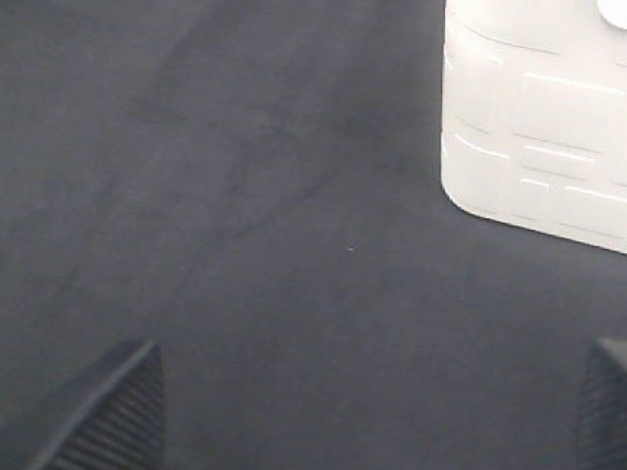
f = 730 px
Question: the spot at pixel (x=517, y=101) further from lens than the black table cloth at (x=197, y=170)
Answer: No.

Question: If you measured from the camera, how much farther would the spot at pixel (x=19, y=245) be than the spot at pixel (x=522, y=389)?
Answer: 6.8 cm.

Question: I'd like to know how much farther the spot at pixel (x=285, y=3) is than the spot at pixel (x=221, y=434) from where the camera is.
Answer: 21.5 cm.

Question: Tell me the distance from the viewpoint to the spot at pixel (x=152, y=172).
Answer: 48.3 cm.

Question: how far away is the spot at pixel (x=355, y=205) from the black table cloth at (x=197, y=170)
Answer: 10.7 cm.

